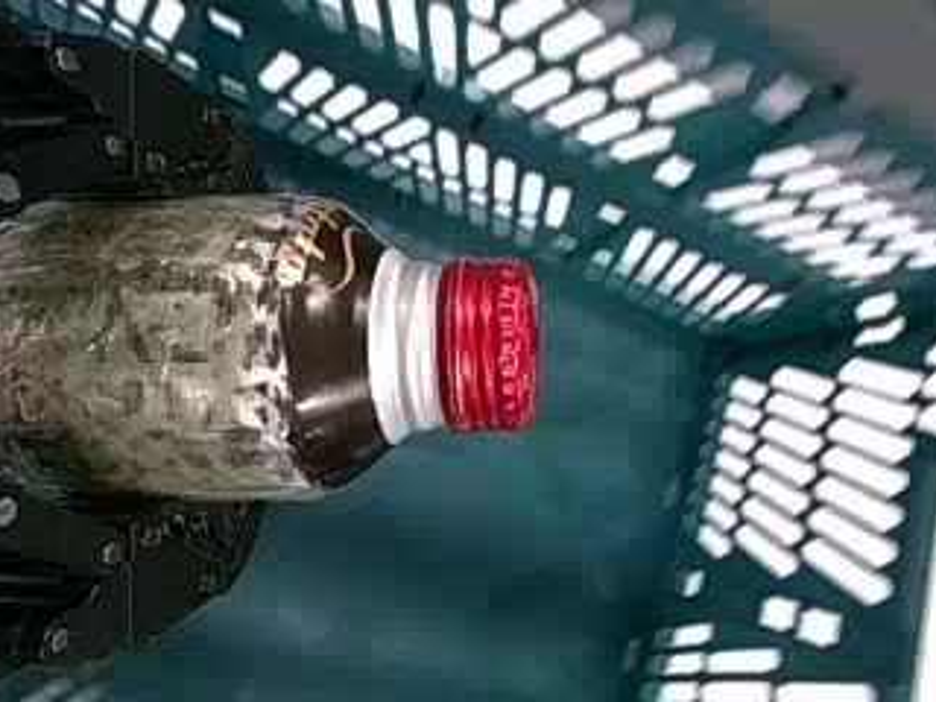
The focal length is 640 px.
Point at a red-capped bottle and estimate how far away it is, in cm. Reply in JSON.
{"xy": [217, 346], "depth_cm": 12.6}
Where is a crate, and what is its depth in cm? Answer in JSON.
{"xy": [764, 527], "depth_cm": 30.2}
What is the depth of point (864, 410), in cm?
27.6
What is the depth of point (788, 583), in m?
0.279
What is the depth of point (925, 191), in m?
0.204
